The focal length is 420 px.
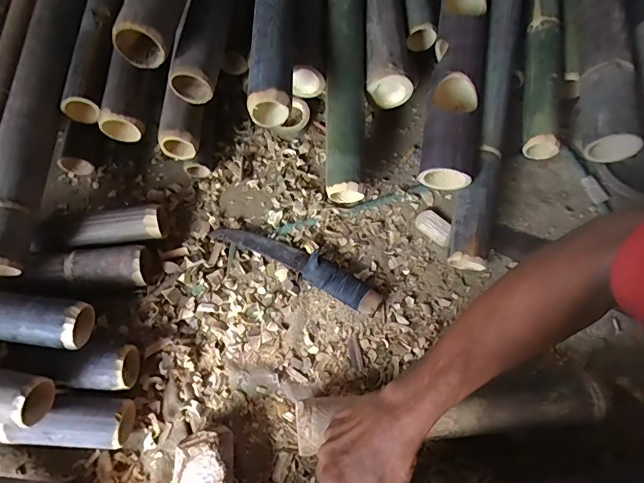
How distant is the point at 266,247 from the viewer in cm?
67.2

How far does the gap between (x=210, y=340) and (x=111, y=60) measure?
0.469 metres

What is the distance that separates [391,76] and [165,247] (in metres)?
0.448

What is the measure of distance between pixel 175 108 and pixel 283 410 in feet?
1.585

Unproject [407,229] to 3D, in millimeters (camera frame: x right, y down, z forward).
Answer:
(140, -20, 695)

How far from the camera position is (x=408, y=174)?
740mm

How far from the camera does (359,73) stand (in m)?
0.685

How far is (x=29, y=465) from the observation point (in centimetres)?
57.0

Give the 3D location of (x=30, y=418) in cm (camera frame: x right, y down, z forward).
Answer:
(-34.5, 21.0, 50.1)

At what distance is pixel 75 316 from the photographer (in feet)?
1.800

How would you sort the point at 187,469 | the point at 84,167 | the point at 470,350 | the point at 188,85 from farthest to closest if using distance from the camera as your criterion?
1. the point at 84,167
2. the point at 188,85
3. the point at 187,469
4. the point at 470,350

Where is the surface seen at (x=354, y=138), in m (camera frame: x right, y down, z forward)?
(0.050, -0.161, 0.664)

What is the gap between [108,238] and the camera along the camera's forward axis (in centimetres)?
64.7

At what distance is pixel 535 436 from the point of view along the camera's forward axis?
57.4 centimetres

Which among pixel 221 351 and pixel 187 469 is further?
pixel 221 351

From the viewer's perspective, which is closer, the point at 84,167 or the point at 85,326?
the point at 85,326

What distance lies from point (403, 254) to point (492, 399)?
0.804 feet

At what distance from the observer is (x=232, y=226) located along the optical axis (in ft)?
2.296

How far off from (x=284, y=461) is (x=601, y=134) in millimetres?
646

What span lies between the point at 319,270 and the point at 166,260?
0.800 ft

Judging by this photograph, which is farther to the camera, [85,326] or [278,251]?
[278,251]

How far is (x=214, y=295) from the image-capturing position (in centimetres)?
65.3

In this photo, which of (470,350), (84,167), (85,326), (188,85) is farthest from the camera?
(84,167)
